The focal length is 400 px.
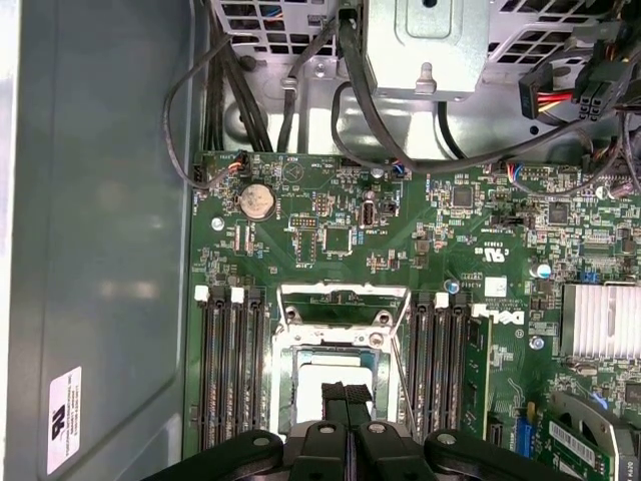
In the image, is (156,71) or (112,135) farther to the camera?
(156,71)

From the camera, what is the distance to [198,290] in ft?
0.73

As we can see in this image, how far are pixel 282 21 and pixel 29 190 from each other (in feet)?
0.51

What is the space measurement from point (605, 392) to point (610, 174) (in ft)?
0.43

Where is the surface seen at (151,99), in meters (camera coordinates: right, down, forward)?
(-0.080, -0.069, 0.187)

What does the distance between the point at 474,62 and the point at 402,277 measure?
0.12 metres

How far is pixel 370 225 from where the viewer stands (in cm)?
23.7

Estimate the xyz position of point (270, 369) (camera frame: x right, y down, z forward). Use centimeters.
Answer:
(-3.0, 7.4, 23.8)

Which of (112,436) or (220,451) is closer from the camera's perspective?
(220,451)

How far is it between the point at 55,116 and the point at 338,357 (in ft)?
0.58

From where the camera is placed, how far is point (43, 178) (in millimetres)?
116

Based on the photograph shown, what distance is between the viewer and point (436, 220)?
0.780 ft

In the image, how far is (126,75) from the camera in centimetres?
16.2

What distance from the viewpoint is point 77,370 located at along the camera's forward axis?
137mm

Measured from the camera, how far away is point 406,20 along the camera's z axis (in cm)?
15.6

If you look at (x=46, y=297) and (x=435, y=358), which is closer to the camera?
(x=46, y=297)

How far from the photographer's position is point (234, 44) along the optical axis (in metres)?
0.23

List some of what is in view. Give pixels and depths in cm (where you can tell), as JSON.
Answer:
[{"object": "chip", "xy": [318, 386]}, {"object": "cover", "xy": [342, 300], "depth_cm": 23.8}]
